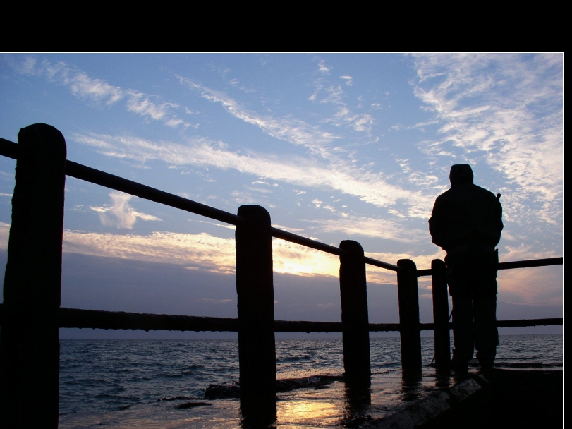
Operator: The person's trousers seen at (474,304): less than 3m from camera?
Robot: No.
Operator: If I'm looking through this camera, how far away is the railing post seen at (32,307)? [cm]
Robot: Approximately 225.7cm.
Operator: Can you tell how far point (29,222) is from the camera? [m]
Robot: Approximately 2.302m.
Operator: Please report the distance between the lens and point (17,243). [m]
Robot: Approximately 2.295m.
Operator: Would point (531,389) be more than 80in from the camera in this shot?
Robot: Yes.
